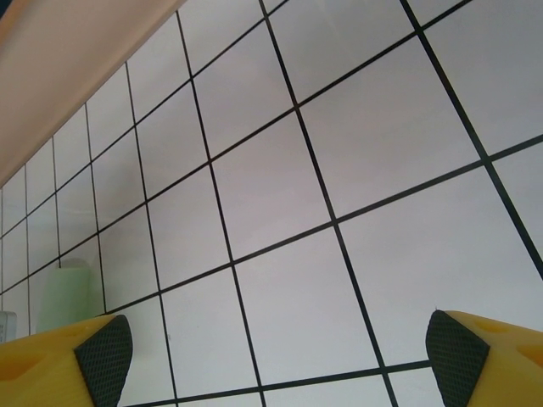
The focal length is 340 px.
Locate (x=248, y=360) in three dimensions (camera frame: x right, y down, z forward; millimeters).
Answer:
(-18, 123, 267)

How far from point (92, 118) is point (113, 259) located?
0.675ft

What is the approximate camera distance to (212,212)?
30.8 centimetres

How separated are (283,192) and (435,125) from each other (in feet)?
0.385

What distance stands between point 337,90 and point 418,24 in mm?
67

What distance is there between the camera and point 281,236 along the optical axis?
264 millimetres

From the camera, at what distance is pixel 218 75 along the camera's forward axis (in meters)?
0.326

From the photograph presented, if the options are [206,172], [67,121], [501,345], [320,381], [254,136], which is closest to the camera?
[501,345]

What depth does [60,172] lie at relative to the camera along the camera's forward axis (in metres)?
0.492

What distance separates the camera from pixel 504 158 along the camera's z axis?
187 millimetres

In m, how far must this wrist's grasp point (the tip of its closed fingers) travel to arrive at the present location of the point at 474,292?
0.148

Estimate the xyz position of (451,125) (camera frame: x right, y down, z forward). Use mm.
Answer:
(111, -50, 205)

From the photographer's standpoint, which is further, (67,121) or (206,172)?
(67,121)

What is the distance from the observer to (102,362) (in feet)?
0.260

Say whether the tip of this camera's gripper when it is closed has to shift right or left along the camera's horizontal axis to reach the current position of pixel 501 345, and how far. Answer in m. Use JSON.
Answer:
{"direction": "right", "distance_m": 0.046}

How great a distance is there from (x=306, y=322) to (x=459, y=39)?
21.3 centimetres

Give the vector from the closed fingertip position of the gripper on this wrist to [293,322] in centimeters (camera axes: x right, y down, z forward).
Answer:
(1.5, 5.1, 15.5)

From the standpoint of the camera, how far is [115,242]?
1.281ft

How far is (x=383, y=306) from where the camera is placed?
0.214m

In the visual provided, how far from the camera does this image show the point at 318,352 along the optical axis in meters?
0.235

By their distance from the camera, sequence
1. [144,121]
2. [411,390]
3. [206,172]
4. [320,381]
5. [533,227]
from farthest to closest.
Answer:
[144,121] > [206,172] > [320,381] > [411,390] > [533,227]

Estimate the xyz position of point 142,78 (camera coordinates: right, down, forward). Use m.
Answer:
(-0.154, -0.155, 0.400)

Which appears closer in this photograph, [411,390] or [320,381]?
[411,390]

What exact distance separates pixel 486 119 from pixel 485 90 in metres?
0.018

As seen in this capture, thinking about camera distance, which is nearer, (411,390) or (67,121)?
(411,390)

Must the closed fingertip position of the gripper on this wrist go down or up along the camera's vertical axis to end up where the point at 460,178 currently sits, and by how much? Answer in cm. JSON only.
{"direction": "up", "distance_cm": 5.1}

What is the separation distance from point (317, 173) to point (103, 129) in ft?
1.061
